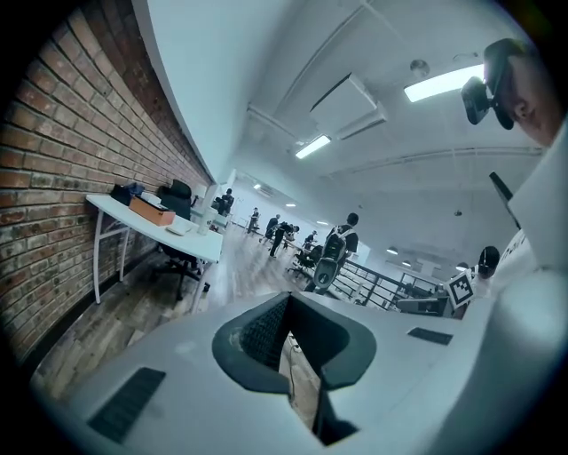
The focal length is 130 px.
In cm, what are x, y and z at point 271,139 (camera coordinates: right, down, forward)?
(-43.8, -240.0, 331.3)

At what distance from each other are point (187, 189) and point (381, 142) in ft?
11.134

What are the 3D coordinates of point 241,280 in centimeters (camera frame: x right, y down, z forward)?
(-73.1, 86.3, 203.2)

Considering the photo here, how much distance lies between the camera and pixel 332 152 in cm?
308.7

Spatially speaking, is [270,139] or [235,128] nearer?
[235,128]

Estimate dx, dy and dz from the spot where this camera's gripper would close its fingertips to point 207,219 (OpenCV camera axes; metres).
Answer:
(-0.534, -0.101, 0.701)

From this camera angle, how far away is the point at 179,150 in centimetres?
104.8

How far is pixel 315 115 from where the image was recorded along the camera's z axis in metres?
1.645

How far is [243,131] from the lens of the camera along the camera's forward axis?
2.957 meters

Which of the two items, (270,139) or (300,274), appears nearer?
(270,139)

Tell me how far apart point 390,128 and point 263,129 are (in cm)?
279.4

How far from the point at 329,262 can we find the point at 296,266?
8.301 feet

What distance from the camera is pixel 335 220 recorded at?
485.9 cm

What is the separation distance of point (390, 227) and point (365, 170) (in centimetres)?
267.7

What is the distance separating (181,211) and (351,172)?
160.21 inches

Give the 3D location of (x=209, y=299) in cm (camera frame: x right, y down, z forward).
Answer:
(-83.9, 77.4, 122.8)

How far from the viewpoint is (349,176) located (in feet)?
12.424

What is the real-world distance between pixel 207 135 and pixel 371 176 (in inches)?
152.11

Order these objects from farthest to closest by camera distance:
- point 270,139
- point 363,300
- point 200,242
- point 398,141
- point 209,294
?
point 270,139
point 363,300
point 398,141
point 209,294
point 200,242

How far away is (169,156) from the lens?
3.080ft

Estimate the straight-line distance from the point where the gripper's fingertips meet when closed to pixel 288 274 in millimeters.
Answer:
3656

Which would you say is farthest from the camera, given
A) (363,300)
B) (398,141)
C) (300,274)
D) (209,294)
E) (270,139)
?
(300,274)

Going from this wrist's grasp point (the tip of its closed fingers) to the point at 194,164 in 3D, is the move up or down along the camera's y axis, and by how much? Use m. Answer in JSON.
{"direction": "up", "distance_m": 0.954}

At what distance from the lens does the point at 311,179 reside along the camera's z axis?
447.0 centimetres

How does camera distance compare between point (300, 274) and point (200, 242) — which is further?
point (300, 274)

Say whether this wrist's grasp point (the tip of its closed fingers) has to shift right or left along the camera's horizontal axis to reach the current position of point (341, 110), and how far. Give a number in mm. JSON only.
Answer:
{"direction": "right", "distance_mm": 711}

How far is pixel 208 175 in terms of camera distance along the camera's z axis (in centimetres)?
257.9
